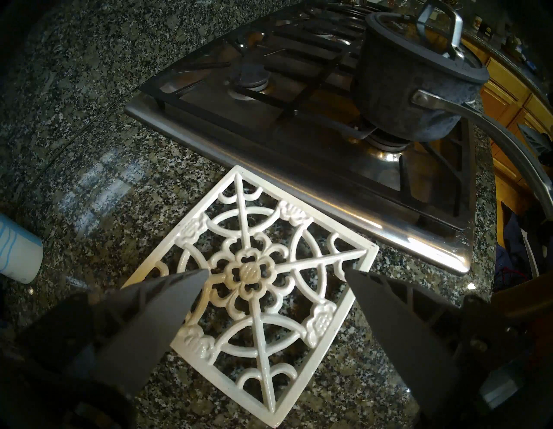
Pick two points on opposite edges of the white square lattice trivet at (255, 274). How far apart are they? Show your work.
Actual size ≈ 17.0 cm
Opposite edges: (193, 367), (305, 203)
Apparent size = √((305 − 193)² + (367 − 203)²) = 199 px
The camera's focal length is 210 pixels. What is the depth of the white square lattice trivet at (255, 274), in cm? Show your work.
Distance from the camera = focal length × actual size ÷ apparent size = 210 × 17.0 ÷ 199 = 17.9 cm
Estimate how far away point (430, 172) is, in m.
0.246
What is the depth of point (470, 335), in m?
0.045
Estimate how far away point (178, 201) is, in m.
0.231
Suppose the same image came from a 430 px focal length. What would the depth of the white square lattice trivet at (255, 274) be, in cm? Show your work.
Distance from the camera = focal length × actual size ÷ apparent size = 430 × 17.0 ÷ 199 = 36.7 cm
